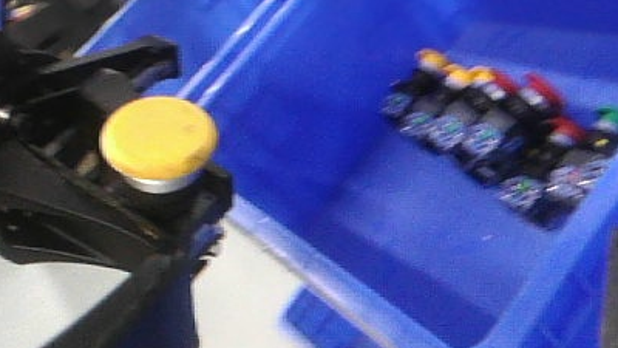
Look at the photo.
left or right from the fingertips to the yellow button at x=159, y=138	Left.
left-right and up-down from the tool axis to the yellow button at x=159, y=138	Left by 8.0 cm, then down by 3.6 cm.
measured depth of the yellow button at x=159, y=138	26.4 cm.
